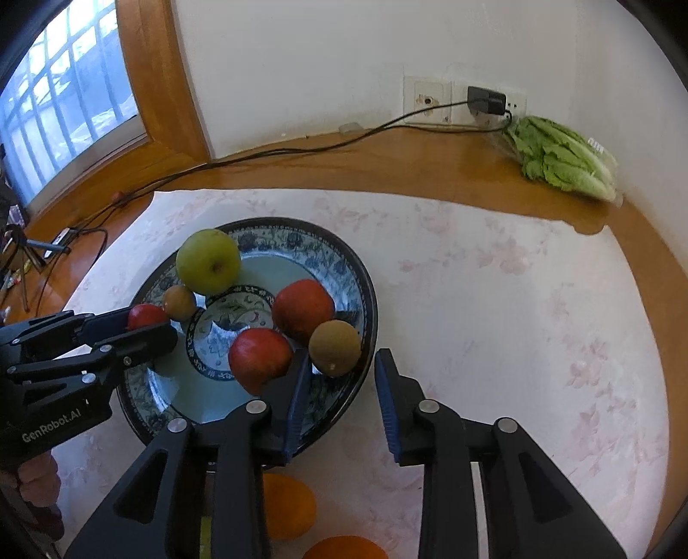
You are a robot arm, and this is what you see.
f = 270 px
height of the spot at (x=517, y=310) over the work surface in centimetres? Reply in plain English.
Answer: Its height is 0.0 cm.
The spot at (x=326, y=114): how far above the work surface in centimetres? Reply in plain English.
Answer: It's 3.6 cm up.
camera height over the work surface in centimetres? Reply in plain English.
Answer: The camera is at 13.1 cm.
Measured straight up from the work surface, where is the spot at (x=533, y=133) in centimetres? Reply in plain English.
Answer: Its height is 4.7 cm.
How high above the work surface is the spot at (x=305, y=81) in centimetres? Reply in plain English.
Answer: It's 9.8 cm up.
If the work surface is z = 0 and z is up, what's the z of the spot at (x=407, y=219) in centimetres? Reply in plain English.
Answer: Its height is 0.0 cm.
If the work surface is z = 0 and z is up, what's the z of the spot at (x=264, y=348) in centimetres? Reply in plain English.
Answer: Its height is 3.4 cm.
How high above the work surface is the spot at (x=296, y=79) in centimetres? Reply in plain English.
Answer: Its height is 10.5 cm.
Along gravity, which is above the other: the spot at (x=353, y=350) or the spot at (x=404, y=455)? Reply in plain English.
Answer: It's the spot at (x=404, y=455).
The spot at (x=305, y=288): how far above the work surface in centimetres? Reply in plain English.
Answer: It's 3.3 cm up.
